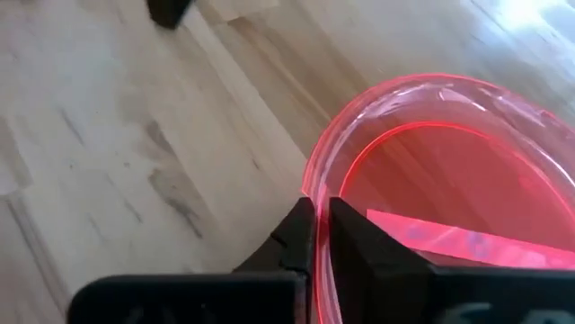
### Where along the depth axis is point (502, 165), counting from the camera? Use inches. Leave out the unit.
5.5

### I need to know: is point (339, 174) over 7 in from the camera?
no

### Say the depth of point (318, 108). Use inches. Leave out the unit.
5.1

